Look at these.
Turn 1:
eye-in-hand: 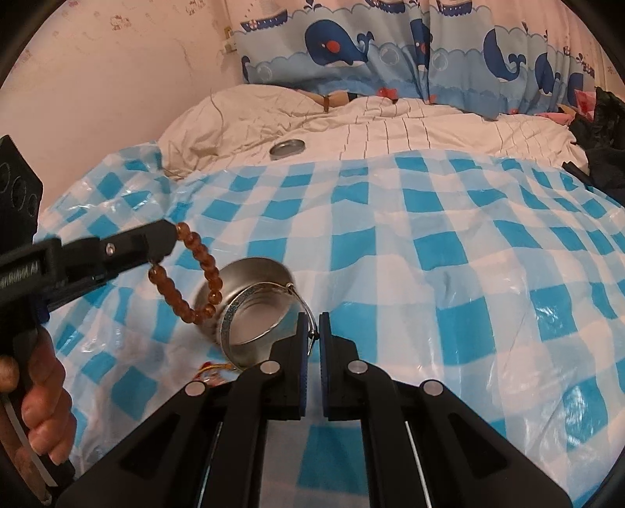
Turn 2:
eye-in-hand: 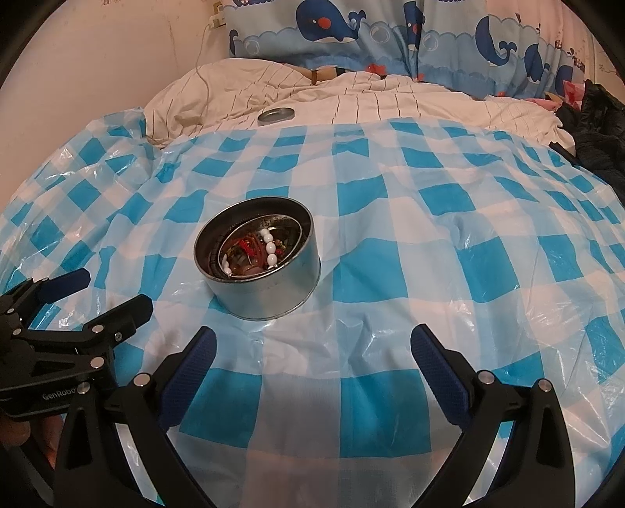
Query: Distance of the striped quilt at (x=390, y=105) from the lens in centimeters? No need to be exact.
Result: 52 centimetres
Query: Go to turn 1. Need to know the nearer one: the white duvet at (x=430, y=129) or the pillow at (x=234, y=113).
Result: The white duvet
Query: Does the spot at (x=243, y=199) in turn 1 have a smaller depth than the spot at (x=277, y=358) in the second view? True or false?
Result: False
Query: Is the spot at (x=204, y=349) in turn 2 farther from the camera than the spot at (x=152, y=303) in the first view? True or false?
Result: False
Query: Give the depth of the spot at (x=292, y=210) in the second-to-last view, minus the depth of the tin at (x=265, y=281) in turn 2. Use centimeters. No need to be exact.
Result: 21 centimetres
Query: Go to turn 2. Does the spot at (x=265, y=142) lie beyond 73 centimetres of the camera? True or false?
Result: False
